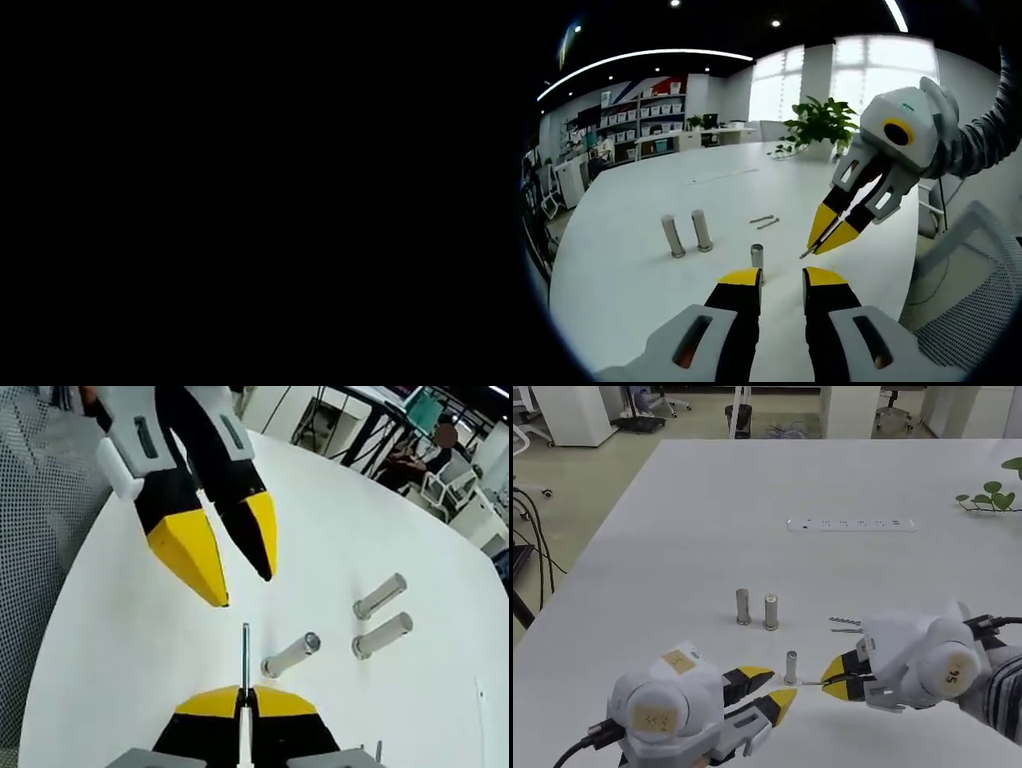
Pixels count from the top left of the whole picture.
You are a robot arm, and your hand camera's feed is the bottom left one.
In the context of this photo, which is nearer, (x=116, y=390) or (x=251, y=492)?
(x=116, y=390)

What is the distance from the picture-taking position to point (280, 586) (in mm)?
256

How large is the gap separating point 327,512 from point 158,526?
0.309 meters

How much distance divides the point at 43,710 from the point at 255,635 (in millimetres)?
179

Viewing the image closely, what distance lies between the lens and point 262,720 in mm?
84

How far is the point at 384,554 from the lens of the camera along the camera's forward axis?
36.5 cm

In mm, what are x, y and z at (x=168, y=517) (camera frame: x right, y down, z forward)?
(-36, -25, 104)

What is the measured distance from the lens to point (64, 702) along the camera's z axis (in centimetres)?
13.0

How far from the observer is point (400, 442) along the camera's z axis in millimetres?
1772

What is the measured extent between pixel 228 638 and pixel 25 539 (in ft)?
0.628

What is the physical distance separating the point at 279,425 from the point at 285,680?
6.306ft

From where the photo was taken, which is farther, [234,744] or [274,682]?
[274,682]

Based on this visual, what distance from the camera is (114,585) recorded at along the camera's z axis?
0.193 metres

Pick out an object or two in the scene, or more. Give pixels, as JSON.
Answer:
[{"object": "cotter pin", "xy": [246, 653]}]

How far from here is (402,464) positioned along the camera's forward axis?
1.806 m

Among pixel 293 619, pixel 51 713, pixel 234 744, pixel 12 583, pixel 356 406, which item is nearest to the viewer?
pixel 234 744

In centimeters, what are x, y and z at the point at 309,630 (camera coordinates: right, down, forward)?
(5.2, 5.0, 24.0)

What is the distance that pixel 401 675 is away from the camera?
25.0 cm
